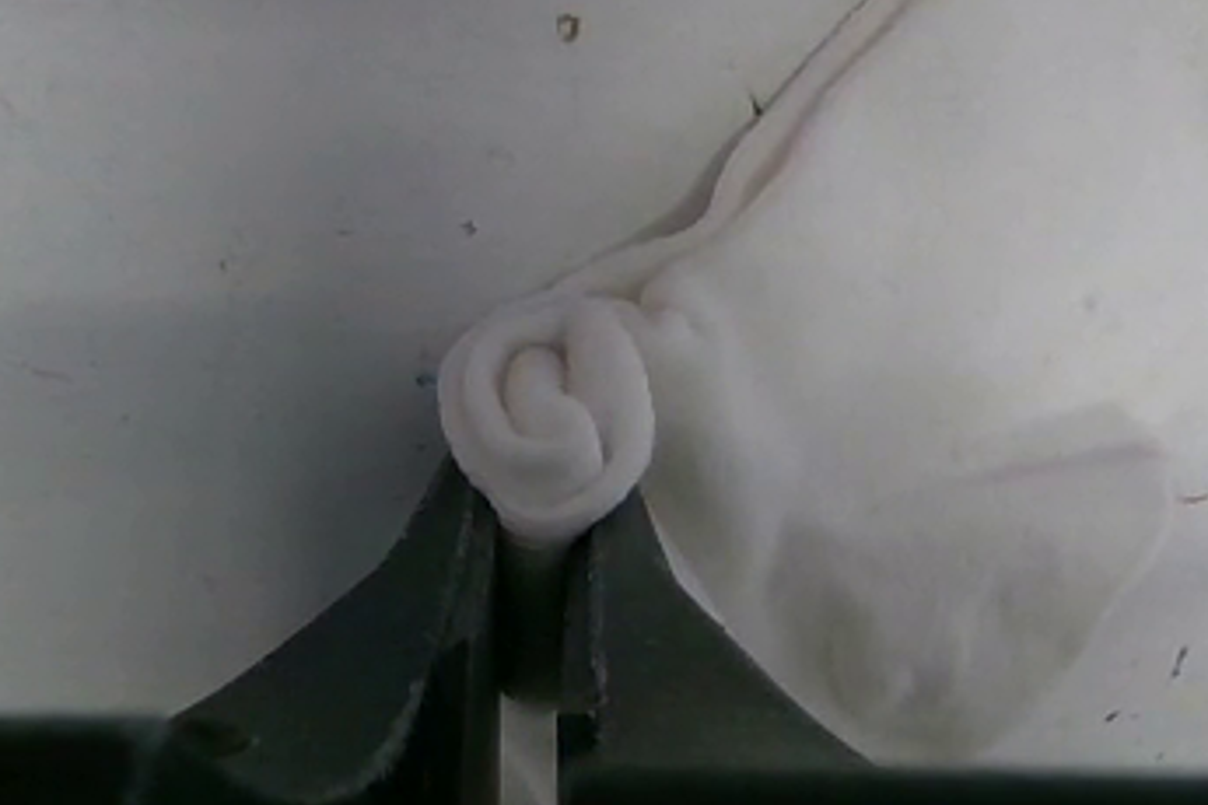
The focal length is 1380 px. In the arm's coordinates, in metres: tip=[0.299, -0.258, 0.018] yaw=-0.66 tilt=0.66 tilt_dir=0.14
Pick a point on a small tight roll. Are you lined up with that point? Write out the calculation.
Small tight roll: at (551, 404)
Spot straight below the gripper: (514, 449)
Gap right in the picture ≈ -0.001 m
Gap up in the picture ≈ 0.012 m
Picture right, in the arm's axes = (cos(yaw), sin(yaw)) = (cos(-0.66), sin(-0.66)) = (0.790, -0.613)
Picture up, in the arm's axes = (-sin(yaw), cos(yaw)) = (0.613, 0.790)
Move = gap right * picture right + gap up * picture up = -0.001 * (0.790, -0.613) + 0.012 * (0.613, 0.790) = (0.007, 0.010) m
Target = tip + move = (0.299, -0.258) + (0.007, 0.010) = (0.306, -0.248) m
Length of the move = sqrt(0.007^2 + 0.010^2) = 0.012 m
Lined up (within 0.02 m)? 0.012 < 0.02, so yes
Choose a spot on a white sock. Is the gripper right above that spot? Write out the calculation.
White sock: at (1139, 253)
Spot straight below the gripper: (514, 449)
Gap right in the picture ≈ 0.092 m
Gap up in the picture ≈ 0.010 m
Picture right, in the arm's axes = (cos(yaw), sin(yaw)) = (cos(-0.66), sin(-0.66)) = (0.790, -0.613)
Picture up, in the arm's axes = (-sin(yaw), cos(yaw)) = (0.613, 0.790)
Move = gap right * picture right + gap up * picture up = 0.092 * (0.790, -0.613) + 0.010 * (0.613, 0.790) = (0.079, -0.048) m
Target = tip + move = (0.299, -0.258) + (0.079, -0.048) = (0.378, -0.306) m
Length of the move = sqrt(0.079^2 + (-0.048)^2) = 0.092 m
Lined up (within 0.02 m)? 0.092 >= 0.02, so no
